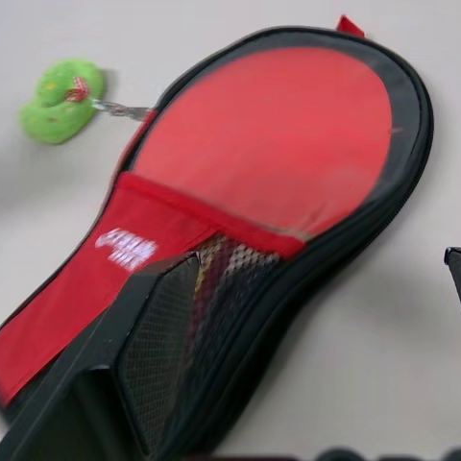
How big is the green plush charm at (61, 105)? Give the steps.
Actual span: about 7.6 cm
Edges: (39, 140), (89, 62)
Span in the image = sqrt((89 - 39)^2 + (140 - 62)^2) = 93 px
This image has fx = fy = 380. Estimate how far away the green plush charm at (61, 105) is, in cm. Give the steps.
Depth = focal length * actual span / span in the image = 380 * 7.6 / 93 = 31.1 cm
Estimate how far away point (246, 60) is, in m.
0.243
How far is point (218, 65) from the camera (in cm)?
24.9
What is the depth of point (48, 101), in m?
0.295
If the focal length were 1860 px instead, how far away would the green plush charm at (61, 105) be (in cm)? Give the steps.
Depth = focal length * actual span / span in the image = 1860 * 7.6 / 93 = 152.0 cm
